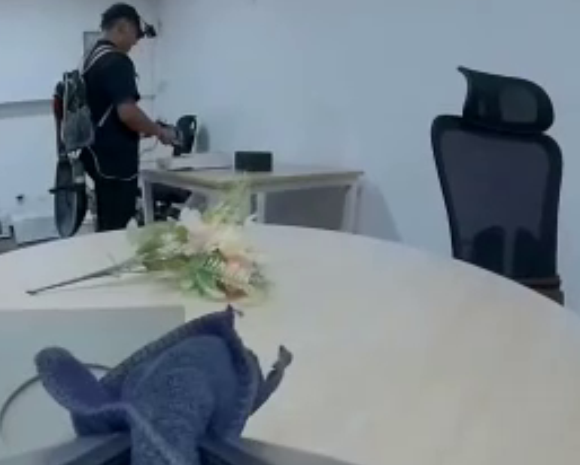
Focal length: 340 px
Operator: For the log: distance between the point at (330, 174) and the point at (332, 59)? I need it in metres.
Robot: 0.88
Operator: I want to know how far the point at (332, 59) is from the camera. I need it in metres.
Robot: 2.23
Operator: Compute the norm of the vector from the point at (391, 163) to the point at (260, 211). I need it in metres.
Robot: 1.17
